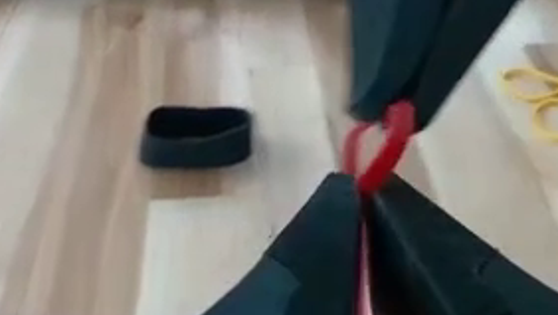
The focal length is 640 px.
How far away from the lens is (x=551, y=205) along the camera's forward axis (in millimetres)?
296

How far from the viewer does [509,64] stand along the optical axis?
37.8cm

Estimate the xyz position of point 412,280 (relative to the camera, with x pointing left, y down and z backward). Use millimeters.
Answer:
(-15, 14, -75)

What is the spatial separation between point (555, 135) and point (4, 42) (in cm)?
32.2

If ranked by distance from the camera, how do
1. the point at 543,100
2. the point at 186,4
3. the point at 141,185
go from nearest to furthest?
1. the point at 141,185
2. the point at 543,100
3. the point at 186,4

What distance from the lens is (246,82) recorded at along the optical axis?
1.193 ft

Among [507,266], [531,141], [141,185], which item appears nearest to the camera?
[507,266]

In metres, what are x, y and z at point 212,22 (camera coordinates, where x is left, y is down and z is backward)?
(0.042, -0.087, -0.410)

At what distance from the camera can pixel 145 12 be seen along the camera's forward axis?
0.417 meters

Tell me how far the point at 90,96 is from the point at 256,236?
135 mm

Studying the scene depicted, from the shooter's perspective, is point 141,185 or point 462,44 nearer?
point 462,44

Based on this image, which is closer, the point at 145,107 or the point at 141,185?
the point at 141,185

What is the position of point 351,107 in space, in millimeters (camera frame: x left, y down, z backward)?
(-12, -8, -105)

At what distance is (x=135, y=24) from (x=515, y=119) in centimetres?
23.8

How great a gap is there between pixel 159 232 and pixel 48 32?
184 millimetres

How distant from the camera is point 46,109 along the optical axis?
0.345 metres

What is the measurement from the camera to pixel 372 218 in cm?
9.0

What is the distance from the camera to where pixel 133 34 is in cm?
39.9

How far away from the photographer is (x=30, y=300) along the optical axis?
0.852ft

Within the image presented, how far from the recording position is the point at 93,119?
33.9cm

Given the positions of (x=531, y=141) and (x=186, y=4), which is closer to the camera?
(x=531, y=141)

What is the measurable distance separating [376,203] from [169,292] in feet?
0.607
